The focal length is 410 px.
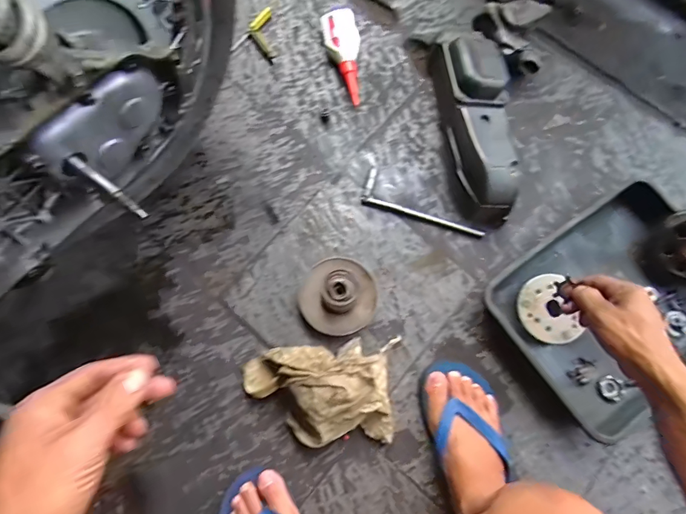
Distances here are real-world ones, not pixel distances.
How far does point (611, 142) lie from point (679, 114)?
0.183m

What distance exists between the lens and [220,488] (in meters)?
0.584

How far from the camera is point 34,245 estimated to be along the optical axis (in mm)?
442

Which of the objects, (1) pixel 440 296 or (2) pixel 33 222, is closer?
(2) pixel 33 222

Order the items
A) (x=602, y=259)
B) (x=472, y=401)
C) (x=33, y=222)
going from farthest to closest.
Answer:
(x=602, y=259) > (x=472, y=401) > (x=33, y=222)

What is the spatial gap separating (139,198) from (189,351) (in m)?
0.240

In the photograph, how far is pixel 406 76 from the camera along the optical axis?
752 mm

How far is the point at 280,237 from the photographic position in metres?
0.674

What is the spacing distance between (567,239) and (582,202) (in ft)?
0.230

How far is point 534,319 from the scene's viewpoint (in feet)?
2.018

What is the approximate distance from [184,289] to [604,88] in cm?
80.7

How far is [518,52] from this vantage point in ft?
2.349

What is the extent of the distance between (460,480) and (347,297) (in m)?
0.274

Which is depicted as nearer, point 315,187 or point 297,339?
point 297,339

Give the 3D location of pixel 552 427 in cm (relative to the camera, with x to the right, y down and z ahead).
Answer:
(30.5, 24.9, 60.1)

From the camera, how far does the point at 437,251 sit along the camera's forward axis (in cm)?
67.3

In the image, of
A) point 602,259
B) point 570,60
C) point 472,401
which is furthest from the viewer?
point 570,60

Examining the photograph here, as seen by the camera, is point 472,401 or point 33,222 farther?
point 472,401

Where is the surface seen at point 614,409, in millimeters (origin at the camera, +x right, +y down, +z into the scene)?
(397, 223, 602)

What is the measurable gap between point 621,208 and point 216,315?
2.192ft

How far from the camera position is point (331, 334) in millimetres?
622

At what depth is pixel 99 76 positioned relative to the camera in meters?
0.368

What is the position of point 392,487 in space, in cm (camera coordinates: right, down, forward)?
(7.1, 32.6, 58.3)
